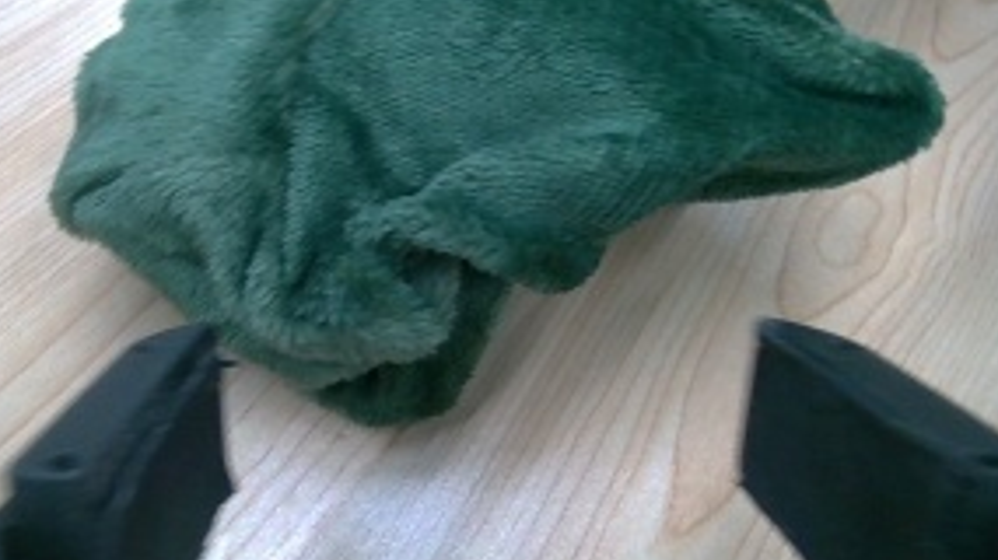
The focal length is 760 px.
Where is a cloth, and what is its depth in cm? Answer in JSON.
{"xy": [407, 92], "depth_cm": 12.6}
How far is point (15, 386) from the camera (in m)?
0.166
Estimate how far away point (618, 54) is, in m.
0.119
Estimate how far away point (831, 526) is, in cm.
8.2
